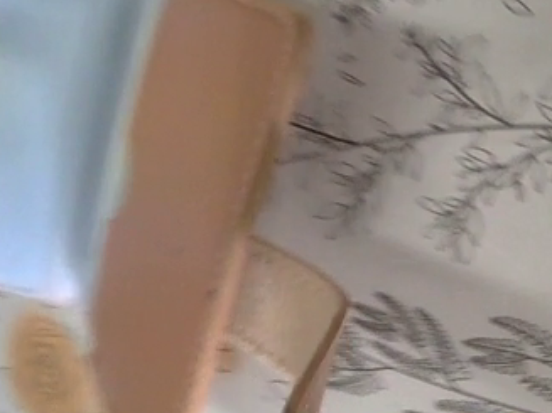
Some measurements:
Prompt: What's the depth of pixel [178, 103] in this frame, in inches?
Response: 6.2 inches

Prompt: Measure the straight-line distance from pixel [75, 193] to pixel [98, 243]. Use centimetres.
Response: 1.5 centimetres

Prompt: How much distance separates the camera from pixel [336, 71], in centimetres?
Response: 14.3 centimetres

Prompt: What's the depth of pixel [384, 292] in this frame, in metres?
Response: 0.141 metres

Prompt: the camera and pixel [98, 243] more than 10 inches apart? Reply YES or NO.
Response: NO

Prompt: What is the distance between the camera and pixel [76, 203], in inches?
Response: 7.2 inches

